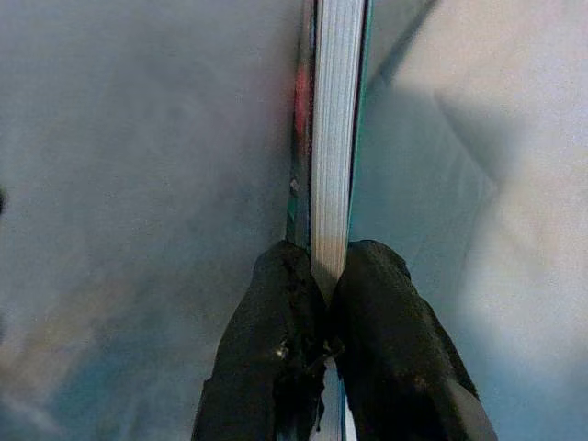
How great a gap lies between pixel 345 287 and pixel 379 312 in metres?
0.011

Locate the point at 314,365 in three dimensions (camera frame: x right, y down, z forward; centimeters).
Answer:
(0.4, 2.7, 6.8)

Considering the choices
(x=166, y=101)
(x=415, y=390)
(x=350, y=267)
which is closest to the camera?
(x=415, y=390)

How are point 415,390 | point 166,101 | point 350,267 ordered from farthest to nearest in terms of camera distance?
point 166,101
point 350,267
point 415,390

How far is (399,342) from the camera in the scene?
0.204 feet

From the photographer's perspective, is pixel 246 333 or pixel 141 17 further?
pixel 141 17

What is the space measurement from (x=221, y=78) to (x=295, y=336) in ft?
0.573

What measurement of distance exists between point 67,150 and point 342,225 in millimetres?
163

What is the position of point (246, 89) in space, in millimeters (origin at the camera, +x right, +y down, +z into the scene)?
(-26, -73, 209)

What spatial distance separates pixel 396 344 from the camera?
0.062 meters

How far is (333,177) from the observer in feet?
0.244

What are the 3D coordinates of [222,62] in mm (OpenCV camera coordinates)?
(-39, -86, 204)

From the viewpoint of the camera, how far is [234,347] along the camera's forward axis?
2.53 inches

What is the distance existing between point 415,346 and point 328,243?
0.026 metres

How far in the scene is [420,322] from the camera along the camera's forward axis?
6.5 cm

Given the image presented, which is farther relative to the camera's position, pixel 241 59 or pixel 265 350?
pixel 241 59

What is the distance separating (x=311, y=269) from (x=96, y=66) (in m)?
0.174

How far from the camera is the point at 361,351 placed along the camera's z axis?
66 millimetres

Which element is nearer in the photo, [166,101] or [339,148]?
[339,148]

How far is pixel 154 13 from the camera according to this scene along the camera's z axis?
196mm

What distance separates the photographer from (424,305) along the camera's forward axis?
0.070 meters

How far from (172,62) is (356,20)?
0.510ft

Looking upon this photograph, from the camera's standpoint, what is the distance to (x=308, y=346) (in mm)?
66
